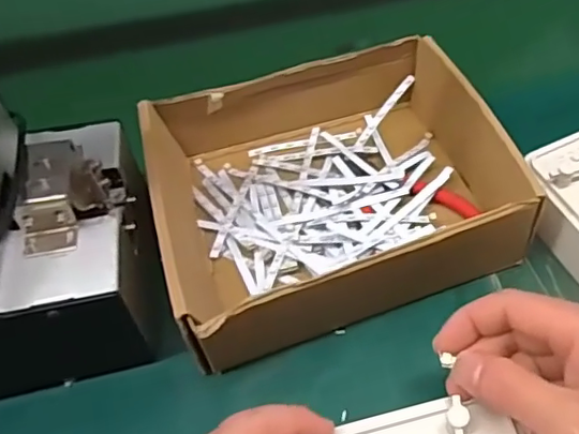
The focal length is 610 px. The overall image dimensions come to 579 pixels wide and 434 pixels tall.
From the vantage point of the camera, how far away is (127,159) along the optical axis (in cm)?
38.5

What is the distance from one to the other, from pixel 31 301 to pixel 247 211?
15.1 cm

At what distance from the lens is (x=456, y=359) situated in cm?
30.0

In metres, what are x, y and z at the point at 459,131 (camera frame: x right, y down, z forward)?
(0.122, -0.062, 0.424)

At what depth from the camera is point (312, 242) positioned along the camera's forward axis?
40.5 centimetres

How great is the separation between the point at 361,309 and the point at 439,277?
53 mm

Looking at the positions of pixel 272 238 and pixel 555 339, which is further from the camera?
pixel 272 238

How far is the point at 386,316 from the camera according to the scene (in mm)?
383

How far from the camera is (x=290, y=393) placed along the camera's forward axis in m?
0.363

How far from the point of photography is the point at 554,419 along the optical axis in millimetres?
252

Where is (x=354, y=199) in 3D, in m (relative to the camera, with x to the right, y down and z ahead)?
(0.046, -0.012, 0.420)

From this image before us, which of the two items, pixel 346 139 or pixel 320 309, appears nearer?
pixel 320 309

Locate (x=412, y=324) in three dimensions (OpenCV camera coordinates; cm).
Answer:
(7.6, 6.6, 37.6)

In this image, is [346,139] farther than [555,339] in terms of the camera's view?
Yes

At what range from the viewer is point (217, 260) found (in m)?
0.413

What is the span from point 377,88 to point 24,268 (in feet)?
0.903

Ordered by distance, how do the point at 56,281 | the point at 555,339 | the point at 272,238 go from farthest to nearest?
the point at 272,238, the point at 56,281, the point at 555,339

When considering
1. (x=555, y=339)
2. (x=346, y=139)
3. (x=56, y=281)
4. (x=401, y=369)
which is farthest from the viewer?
(x=346, y=139)

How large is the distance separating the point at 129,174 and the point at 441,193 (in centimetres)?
20.4

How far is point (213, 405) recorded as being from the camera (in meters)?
0.363

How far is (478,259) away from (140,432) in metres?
0.218

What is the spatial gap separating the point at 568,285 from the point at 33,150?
327 mm

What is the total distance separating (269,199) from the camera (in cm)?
43.9
